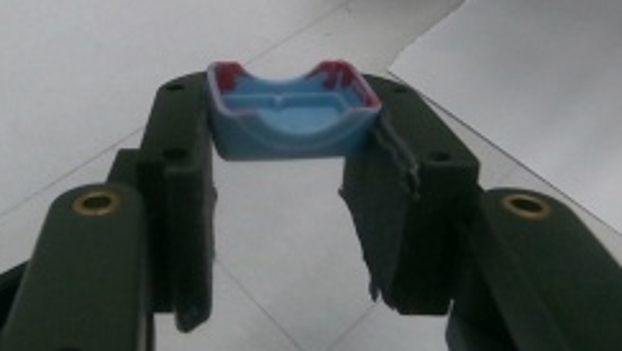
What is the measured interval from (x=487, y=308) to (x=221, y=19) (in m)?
0.17

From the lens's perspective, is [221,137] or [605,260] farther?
[221,137]

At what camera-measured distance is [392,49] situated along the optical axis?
0.708ft

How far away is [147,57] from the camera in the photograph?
20.0 centimetres

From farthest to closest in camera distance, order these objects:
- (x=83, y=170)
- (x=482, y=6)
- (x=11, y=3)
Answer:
(x=482, y=6) → (x=11, y=3) → (x=83, y=170)

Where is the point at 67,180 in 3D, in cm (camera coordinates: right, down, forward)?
(-7.6, 0.2, 16.5)

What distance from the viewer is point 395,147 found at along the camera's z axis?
0.09m

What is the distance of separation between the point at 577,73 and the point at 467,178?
0.15 meters

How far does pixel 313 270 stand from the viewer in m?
0.16

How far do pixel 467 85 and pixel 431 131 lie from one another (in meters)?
0.12

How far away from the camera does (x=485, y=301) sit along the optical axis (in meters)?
0.08

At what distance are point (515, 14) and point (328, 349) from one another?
0.523 ft

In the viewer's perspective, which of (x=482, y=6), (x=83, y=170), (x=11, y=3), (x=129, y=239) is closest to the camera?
(x=129, y=239)

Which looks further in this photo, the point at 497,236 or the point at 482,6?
the point at 482,6

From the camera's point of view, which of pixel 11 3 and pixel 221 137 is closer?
pixel 221 137

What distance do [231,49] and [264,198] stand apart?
67mm

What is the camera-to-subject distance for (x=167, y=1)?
0.718 ft

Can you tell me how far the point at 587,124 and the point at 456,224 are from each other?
138 millimetres

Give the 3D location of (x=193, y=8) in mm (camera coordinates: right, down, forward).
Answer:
(-47, -66, 218)

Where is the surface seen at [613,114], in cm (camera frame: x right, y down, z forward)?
(10.5, -2.2, 20.8)

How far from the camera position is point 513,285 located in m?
0.07

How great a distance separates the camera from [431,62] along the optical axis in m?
0.21

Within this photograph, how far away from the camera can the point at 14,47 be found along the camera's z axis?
19.5 centimetres
